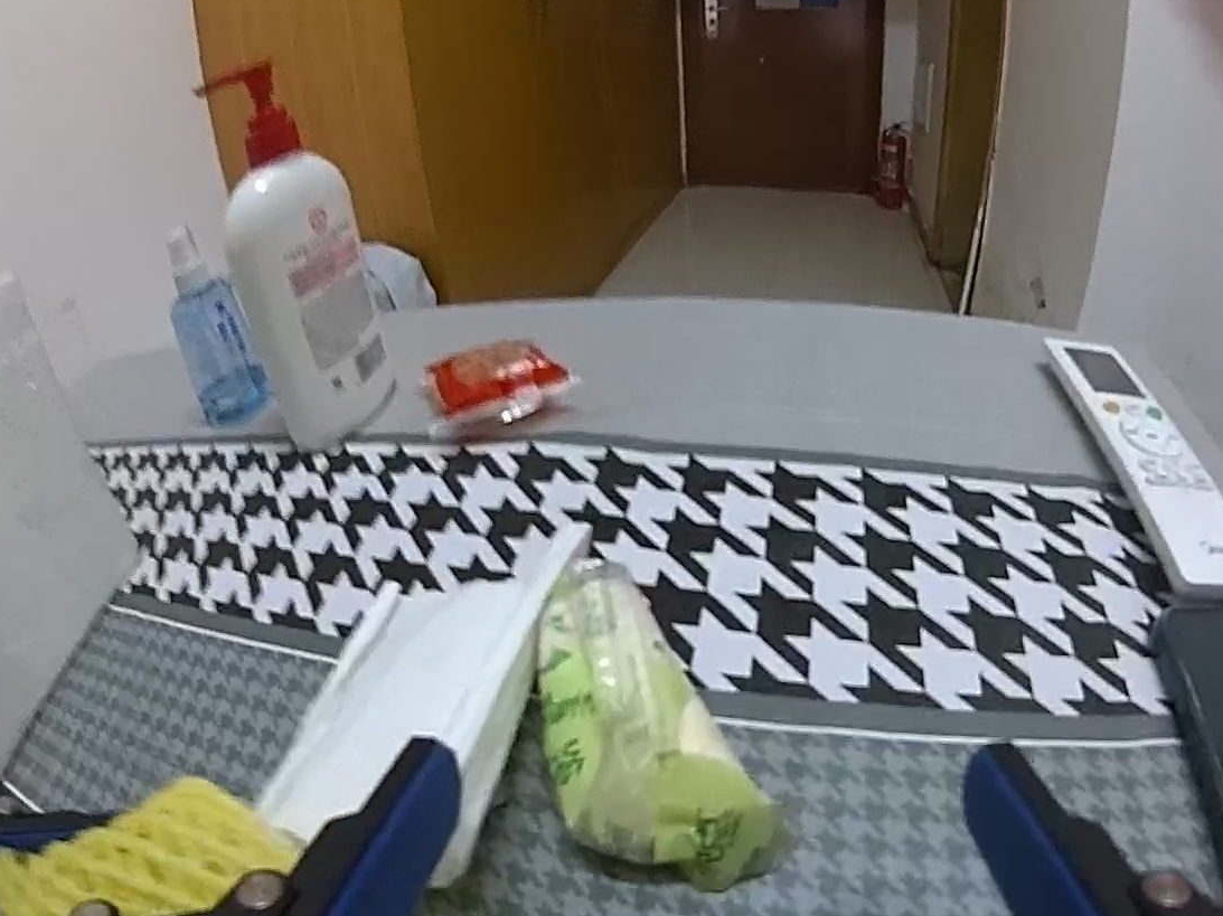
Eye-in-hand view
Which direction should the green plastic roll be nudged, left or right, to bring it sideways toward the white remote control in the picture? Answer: Right
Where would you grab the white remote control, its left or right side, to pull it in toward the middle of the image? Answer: Left
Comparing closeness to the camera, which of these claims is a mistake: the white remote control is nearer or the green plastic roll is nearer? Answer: The white remote control is nearer
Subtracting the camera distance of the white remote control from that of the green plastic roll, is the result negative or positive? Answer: Negative
